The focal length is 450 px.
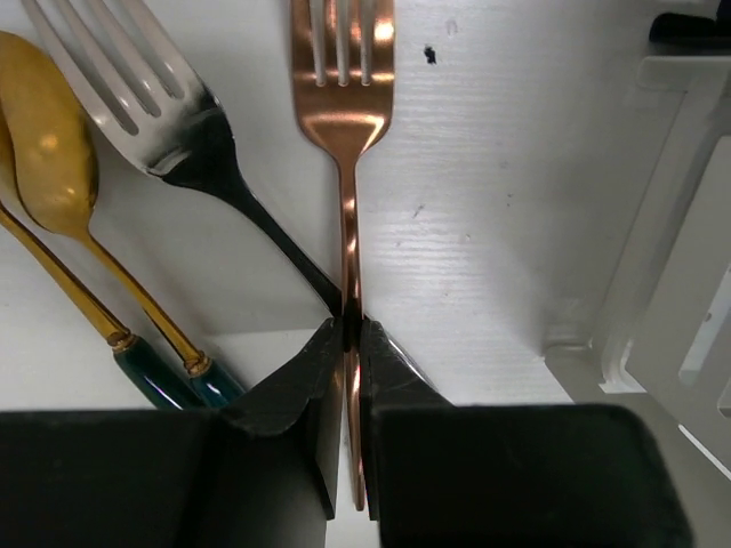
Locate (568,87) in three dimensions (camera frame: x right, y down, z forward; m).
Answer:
(0.056, -0.054, 0.124)

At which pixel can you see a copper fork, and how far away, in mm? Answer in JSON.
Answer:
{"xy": [344, 127], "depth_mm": 118}

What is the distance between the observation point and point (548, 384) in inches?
6.95

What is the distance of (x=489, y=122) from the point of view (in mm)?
126

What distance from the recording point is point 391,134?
124mm

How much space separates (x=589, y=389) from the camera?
0.521 feet

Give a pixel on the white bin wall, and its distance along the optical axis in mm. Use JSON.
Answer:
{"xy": [685, 287], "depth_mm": 121}

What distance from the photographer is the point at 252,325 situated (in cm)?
14.7

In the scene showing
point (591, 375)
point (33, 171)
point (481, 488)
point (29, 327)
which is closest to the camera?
point (481, 488)

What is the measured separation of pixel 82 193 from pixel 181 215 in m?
0.024

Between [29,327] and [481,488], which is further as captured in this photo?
[29,327]

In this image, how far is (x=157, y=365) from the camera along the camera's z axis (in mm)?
138

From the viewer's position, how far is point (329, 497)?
0.094 metres

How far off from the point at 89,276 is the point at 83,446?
0.117 meters

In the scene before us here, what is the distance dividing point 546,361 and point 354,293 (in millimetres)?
82

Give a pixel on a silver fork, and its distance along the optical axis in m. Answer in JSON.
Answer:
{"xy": [173, 114], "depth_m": 0.110}

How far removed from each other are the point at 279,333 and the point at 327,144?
0.065m

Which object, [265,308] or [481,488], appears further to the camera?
[265,308]

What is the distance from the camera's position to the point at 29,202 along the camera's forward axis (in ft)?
0.365

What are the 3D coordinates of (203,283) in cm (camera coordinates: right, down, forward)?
(-5.1, 0.1, 13.8)
